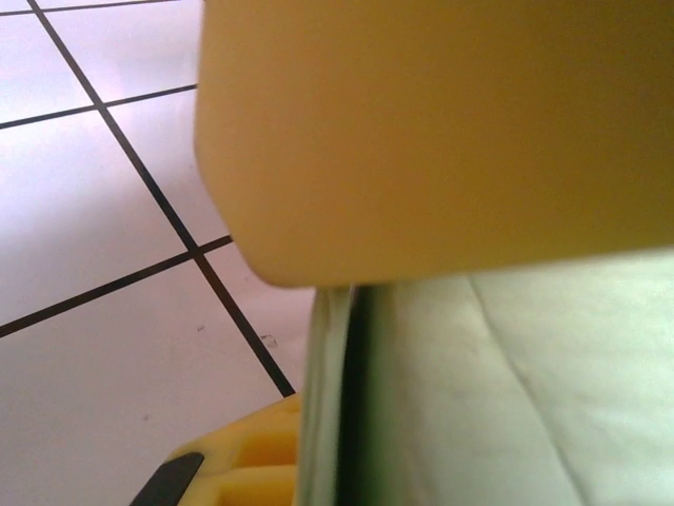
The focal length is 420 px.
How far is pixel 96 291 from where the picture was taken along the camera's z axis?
0.135 metres

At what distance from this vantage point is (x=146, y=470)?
0.350ft

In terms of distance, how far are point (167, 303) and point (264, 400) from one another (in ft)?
0.150

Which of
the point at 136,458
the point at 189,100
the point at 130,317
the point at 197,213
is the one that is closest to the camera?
the point at 136,458

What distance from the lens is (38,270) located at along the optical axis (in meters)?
0.136

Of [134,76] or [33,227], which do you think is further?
[134,76]

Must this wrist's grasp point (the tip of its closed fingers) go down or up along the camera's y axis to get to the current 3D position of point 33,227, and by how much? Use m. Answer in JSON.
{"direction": "up", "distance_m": 0.044}

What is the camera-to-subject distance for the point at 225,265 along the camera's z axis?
0.150m

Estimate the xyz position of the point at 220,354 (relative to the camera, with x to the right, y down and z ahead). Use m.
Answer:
(-0.035, 0.031, 0.129)

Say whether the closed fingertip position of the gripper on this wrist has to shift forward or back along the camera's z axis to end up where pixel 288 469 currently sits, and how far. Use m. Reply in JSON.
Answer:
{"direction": "back", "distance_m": 0.034}

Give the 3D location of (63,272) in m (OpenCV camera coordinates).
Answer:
(-0.090, 0.006, 0.137)

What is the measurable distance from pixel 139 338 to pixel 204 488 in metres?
0.085

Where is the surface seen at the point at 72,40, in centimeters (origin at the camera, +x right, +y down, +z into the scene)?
(-14.2, -11.6, 22.3)

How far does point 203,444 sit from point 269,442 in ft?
0.036

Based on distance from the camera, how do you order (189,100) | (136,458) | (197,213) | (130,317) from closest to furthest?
(136,458), (130,317), (197,213), (189,100)

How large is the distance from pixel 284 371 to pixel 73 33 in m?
0.226

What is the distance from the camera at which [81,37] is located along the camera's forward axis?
226mm

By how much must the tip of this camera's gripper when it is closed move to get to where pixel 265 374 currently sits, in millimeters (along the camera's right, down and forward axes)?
(-23, 2, 34)

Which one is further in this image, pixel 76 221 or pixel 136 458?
pixel 76 221

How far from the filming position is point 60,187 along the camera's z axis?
0.524 ft

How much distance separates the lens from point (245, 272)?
15.0 centimetres

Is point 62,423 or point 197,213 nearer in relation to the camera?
point 62,423

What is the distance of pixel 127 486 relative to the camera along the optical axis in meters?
0.104

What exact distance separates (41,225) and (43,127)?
0.191 ft

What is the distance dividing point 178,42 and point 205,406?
0.212 meters

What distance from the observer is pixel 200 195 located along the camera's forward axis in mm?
169

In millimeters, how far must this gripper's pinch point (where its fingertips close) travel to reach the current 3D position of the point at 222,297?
65
